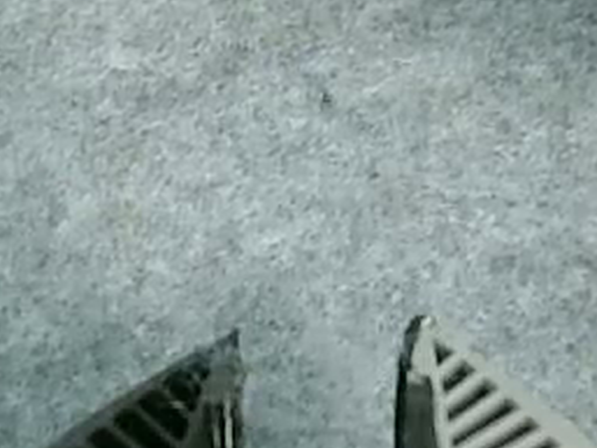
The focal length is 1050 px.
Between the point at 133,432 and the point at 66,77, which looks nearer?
the point at 133,432

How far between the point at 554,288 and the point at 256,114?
0.205ft

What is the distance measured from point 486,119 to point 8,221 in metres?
0.09

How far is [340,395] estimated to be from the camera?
0.544 ft

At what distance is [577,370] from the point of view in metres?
0.16

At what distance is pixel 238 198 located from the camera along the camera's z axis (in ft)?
0.61

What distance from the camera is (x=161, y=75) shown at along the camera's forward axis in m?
0.20

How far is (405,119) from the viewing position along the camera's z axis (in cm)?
18.4

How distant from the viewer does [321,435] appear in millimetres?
164

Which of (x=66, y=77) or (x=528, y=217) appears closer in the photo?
(x=528, y=217)

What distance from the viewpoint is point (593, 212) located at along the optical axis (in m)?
0.17

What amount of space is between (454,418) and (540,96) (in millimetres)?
89

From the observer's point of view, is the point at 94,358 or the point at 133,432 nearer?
the point at 133,432

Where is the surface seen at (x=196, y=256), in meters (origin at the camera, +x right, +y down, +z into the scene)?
(-0.018, 0.006, 0.182)

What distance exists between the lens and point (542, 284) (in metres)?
0.17

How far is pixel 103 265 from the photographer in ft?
0.61

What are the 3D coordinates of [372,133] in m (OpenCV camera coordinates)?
(0.013, -0.016, 0.184)

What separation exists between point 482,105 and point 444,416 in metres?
0.09

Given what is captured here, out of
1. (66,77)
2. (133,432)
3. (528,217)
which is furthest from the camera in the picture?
(66,77)

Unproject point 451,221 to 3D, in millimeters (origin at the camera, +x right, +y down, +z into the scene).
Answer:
(25, 0, 174)

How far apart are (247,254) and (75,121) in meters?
0.05

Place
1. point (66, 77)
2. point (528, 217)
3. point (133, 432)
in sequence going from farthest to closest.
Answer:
point (66, 77) → point (528, 217) → point (133, 432)

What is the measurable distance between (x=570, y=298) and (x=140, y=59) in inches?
3.70
